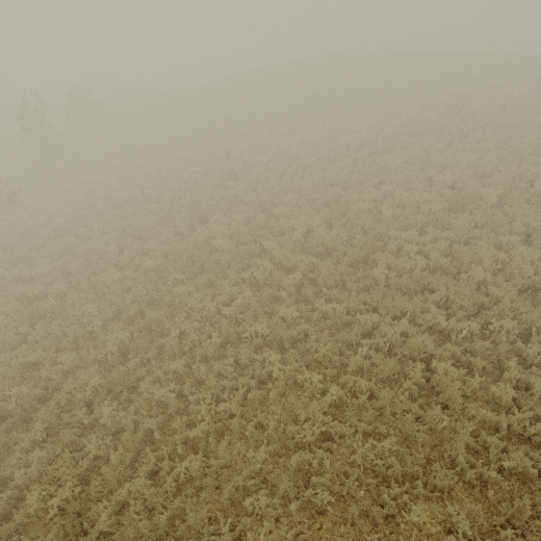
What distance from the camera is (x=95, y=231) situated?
13405 millimetres

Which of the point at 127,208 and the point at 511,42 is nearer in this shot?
the point at 127,208

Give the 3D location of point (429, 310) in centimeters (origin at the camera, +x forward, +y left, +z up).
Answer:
(834, -393, -102)

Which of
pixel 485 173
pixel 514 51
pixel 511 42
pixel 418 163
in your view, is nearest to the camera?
pixel 485 173

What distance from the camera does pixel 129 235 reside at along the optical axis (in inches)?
518

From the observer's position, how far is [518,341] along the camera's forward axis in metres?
7.10

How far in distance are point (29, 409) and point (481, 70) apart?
30044mm

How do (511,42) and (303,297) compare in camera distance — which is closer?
(303,297)

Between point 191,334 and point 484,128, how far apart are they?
15.8 m

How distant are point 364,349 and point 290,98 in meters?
21.7

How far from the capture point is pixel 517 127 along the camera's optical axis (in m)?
14.8

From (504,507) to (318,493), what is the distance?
2.78 meters

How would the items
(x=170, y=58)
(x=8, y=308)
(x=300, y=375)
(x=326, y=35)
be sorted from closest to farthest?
1. (x=300, y=375)
2. (x=8, y=308)
3. (x=326, y=35)
4. (x=170, y=58)

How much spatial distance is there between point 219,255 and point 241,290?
6.96ft

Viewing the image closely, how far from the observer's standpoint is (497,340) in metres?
7.37

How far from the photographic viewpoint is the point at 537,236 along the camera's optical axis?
31.6 feet

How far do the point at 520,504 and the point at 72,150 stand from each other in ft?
89.1

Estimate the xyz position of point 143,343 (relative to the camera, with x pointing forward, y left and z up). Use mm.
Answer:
(8182, 3212, -1855)

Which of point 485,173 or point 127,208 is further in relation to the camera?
point 127,208

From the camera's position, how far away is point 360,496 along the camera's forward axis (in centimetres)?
549
